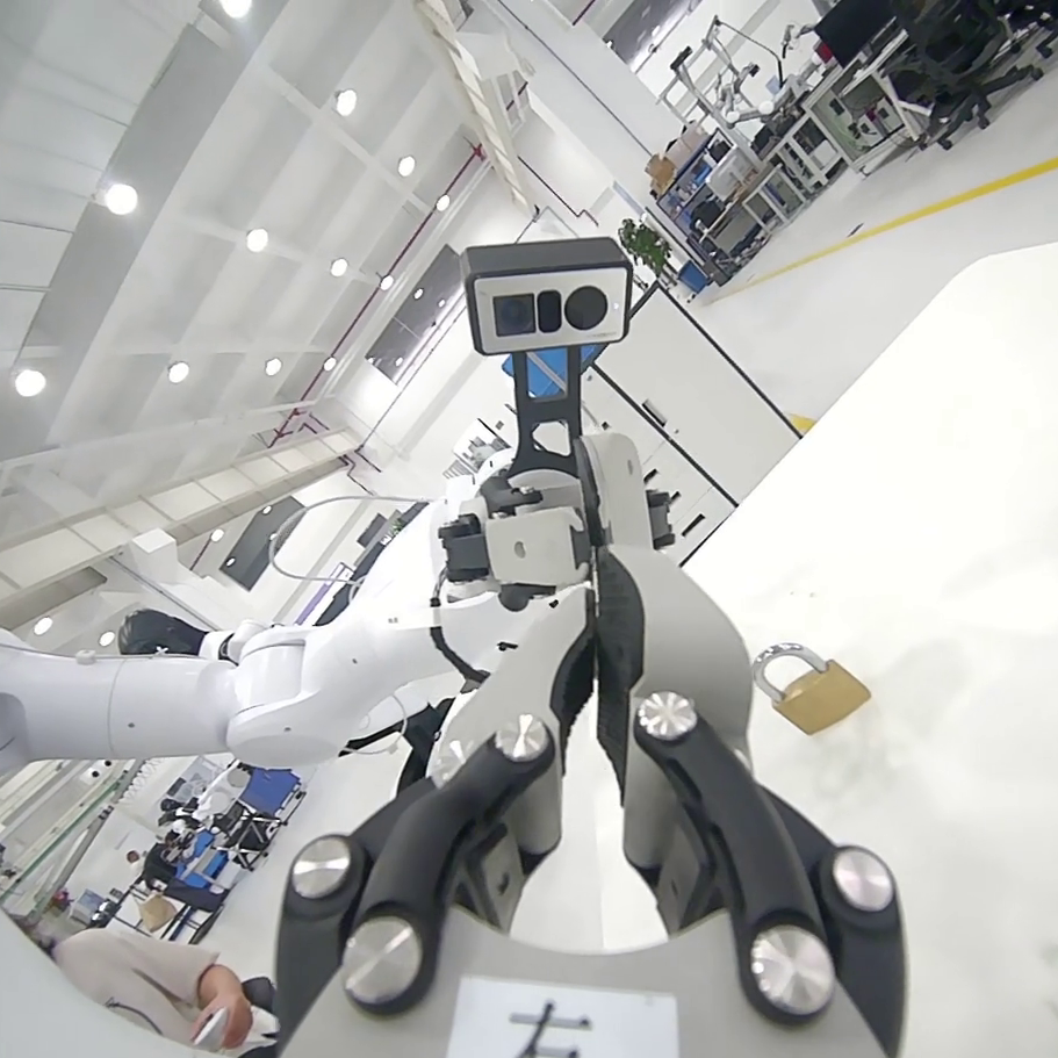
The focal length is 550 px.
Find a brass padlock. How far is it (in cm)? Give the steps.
Location: (822, 695)
Opposite edges: (782, 716), (827, 659)
Span in the image = √((827 − 782)² + (716 − 659)²) = 73 px
Real span ≈ 4.2 cm
Depth = focal length × real span / span in the image = 550 × 4.2 / 73 = 31.6 cm
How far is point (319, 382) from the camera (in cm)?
593.5
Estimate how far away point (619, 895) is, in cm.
37.4
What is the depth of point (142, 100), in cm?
263.0
